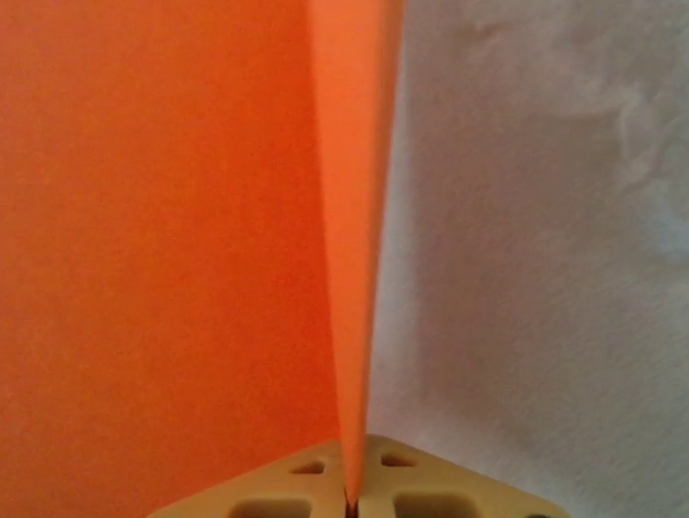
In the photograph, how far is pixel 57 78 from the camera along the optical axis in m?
0.103

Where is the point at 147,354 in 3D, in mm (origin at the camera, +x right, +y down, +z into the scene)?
(-42, 20, 109)

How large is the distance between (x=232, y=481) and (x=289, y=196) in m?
0.052

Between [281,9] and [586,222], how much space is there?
66mm

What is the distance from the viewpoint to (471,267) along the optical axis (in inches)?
4.01

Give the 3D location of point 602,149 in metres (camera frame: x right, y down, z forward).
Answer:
(0.041, -0.017, 0.082)

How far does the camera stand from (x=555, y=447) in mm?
96

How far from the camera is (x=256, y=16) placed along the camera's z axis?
0.314 ft

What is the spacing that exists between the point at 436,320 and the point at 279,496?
5.2cm

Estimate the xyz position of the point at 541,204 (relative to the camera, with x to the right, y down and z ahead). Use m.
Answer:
(0.035, -0.010, 0.090)

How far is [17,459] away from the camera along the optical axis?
4.56 inches

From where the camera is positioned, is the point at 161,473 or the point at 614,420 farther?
the point at 161,473

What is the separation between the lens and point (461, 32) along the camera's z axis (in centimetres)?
9.5

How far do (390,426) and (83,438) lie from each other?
0.070m

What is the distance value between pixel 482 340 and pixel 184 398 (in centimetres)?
6.4

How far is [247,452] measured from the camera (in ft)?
0.359

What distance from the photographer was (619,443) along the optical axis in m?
0.088

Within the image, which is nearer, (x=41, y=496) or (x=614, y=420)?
(x=614, y=420)

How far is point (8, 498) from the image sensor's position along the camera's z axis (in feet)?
0.385

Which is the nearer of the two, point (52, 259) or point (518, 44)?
point (518, 44)

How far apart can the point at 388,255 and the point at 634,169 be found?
52mm
